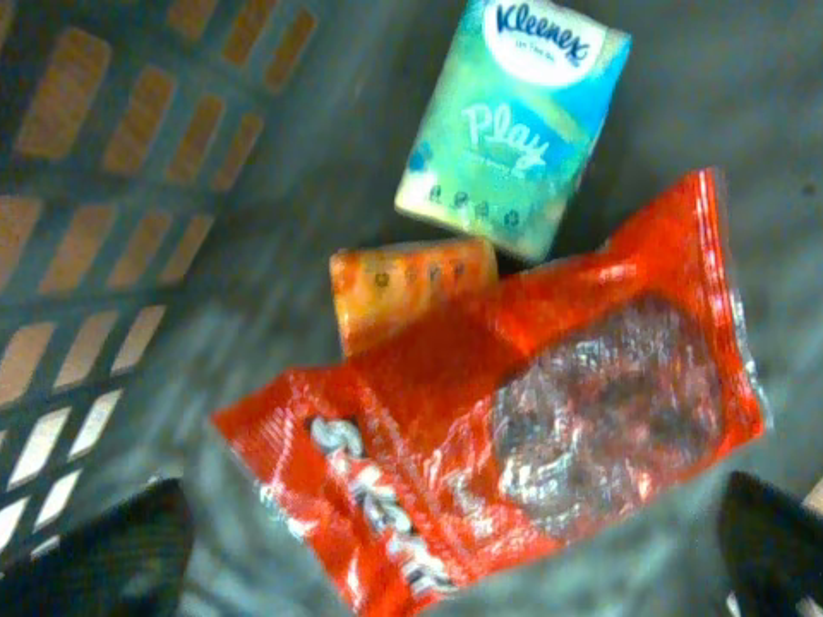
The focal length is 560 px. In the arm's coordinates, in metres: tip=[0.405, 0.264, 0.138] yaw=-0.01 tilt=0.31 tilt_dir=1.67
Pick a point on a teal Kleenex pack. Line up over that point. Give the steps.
Teal Kleenex pack: pixel (535, 60)
Going straight down, the gripper lands at: (463, 404)
Gap right in the picture ≈ 0.020 m
Gap up in the picture ≈ 0.097 m
Picture right, in the arm's axes = (cos(yaw), sin(yaw)) = (cos(-0.01), sin(-0.01)) = (1.000, -0.010)
Picture up, in the arm's axes = (-sin(yaw), cos(yaw)) = (0.010, 1.000)
Move = gap right · picture right + gap up · picture up = 0.020 · (1.000, -0.010) + 0.097 · (0.010, 1.000) = (0.021, 0.097) m
Target = tip + move = (0.405, 0.264) + (0.021, 0.097) = (0.426, 0.361) m
Distance to move = √(0.021² + 0.097²) = 0.099 m
Lined up already (within 0.02 m)? 0.099 ≥ 0.02, so no
